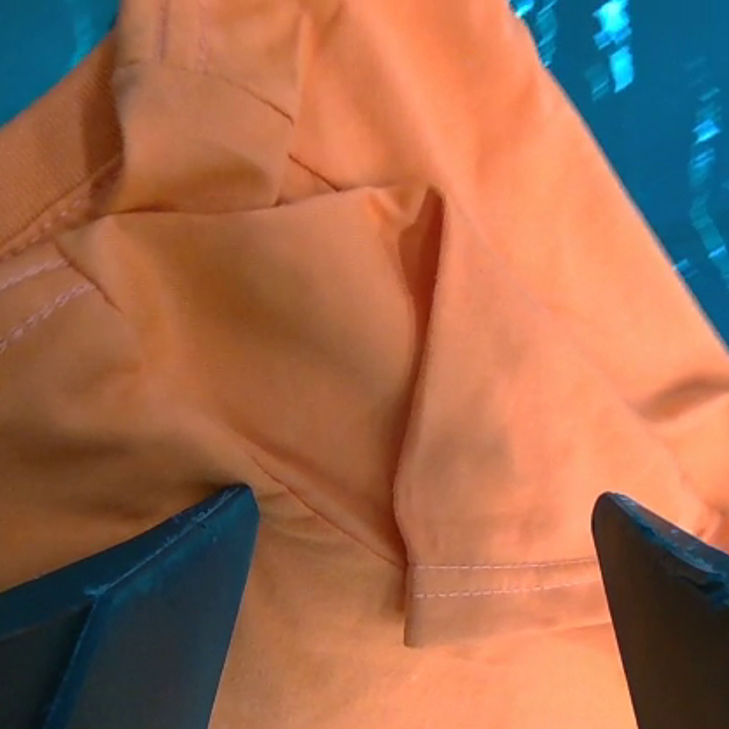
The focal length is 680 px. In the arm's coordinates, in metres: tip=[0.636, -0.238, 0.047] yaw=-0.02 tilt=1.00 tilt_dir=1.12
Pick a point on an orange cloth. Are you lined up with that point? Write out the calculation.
Orange cloth: at (312, 250)
Going straight down, the gripper lands at: (399, 508)
Gap right in the image ≈ -0.022 m
Gap up in the image ≈ 0.056 m
Image right, in the arm's axes = (cos(yaw), sin(yaw)) = (cos(-0.02), sin(-0.02)) = (1.000, -0.020)
Image up, in the arm's axes = (-sin(yaw), cos(yaw)) = (0.020, 1.000)
Move = gap right * image right + gap up * image up = -0.022 * (1.000, -0.020) + 0.056 * (0.020, 1.000) = (-0.021, 0.056) m
New position = tip + move = (0.636, -0.238) + (-0.021, 0.056) = (0.615, -0.182) m
Distance to move = sqrt((-0.021)^2 + 0.056^2) = 0.060 m
Lined up (within 0.02 m)? 0.060 >= 0.02, so no
